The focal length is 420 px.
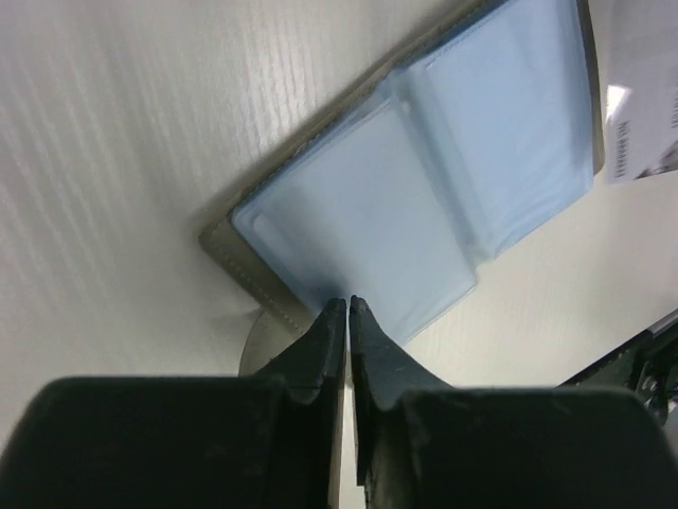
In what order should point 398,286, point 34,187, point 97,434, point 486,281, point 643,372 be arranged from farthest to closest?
1. point 643,372
2. point 486,281
3. point 398,286
4. point 34,187
5. point 97,434

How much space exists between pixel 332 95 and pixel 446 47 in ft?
0.13

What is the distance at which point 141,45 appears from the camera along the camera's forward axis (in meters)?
0.10

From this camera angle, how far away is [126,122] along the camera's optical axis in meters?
0.10

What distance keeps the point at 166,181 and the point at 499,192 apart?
0.12 m

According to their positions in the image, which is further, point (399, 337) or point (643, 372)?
point (643, 372)

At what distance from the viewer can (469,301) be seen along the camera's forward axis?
207mm

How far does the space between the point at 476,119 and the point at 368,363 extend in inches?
3.95

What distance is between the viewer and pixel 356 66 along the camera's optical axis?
0.13 m

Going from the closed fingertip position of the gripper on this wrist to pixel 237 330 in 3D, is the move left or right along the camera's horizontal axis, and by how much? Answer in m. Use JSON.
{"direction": "left", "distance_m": 0.038}

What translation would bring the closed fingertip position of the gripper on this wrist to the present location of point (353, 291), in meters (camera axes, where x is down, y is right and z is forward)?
(-0.006, 0.002, 0.004)

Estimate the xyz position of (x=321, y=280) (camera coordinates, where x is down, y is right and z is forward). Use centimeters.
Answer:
(0.9, -0.8, 14.5)

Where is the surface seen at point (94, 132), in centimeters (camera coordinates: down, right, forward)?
(-3.0, -6.2, 10.1)

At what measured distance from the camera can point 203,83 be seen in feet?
0.36

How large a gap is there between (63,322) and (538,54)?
174 millimetres

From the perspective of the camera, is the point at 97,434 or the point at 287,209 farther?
the point at 287,209

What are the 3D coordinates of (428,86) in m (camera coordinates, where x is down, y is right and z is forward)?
(-0.054, 0.027, 0.133)

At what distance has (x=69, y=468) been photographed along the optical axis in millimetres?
30

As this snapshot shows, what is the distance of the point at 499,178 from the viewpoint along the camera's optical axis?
0.532 feet

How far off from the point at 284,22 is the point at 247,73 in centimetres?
1.7

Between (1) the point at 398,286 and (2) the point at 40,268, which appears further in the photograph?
(1) the point at 398,286

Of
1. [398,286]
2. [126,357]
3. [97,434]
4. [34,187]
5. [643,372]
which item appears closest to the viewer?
[97,434]

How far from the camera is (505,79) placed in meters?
0.14

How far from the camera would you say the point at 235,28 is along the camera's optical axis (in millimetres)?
108

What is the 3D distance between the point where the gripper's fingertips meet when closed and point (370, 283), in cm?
1.4

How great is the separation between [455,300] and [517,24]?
108mm

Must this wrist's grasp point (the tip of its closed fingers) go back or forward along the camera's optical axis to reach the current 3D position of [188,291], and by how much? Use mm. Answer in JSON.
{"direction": "back", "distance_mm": 20}
